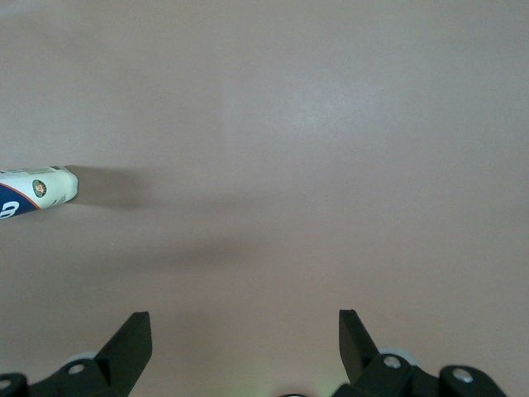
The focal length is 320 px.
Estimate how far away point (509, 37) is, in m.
0.580
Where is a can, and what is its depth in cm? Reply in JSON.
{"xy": [28, 189], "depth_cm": 48.6}
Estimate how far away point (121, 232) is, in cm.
64.6
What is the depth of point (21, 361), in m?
0.691
